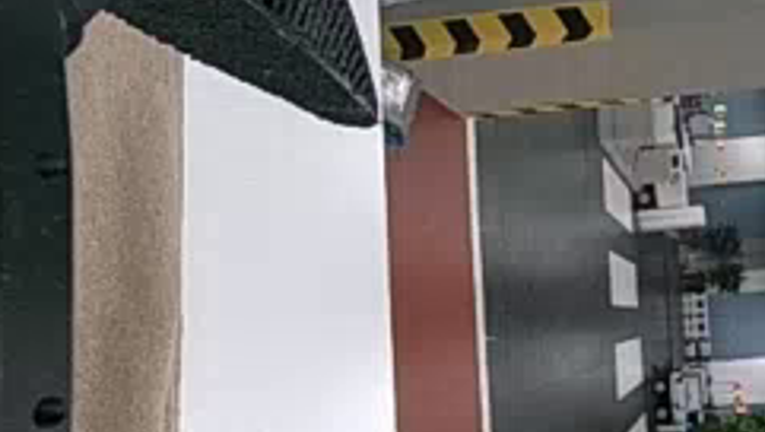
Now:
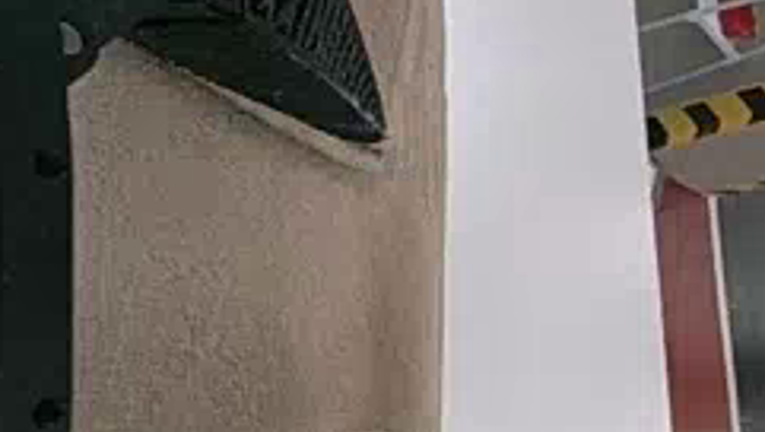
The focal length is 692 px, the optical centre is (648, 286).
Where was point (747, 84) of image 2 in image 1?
[508, 8]
